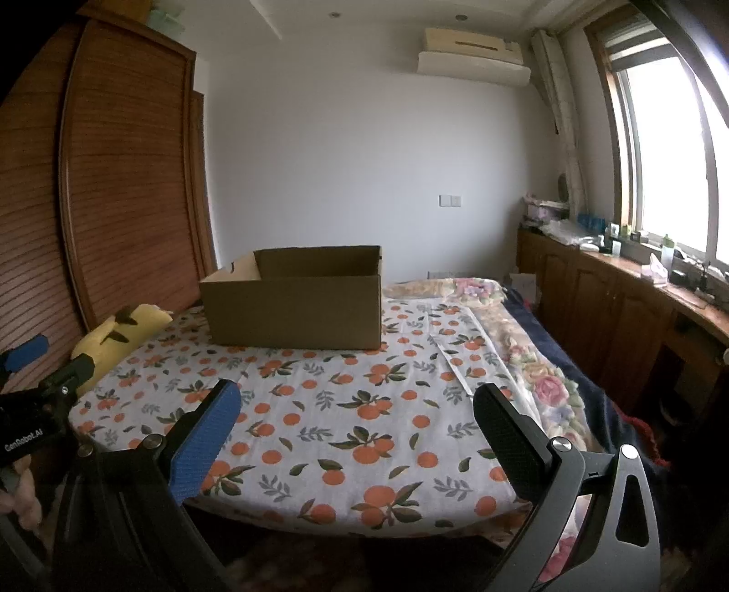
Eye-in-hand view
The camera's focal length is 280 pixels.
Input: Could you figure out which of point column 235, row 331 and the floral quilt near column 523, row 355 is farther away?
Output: the floral quilt near column 523, row 355
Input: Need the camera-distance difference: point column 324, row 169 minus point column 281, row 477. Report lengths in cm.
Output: 173.4 cm
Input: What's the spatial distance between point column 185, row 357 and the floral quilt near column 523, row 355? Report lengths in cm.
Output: 92.5 cm
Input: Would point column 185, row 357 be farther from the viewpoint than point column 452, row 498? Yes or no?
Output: yes
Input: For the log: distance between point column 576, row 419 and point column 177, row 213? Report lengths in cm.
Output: 162.9 cm
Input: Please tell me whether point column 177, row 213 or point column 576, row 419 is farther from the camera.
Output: point column 177, row 213
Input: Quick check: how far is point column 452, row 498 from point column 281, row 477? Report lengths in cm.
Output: 16.2 cm
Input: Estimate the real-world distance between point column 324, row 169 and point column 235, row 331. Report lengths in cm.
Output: 184.2 cm
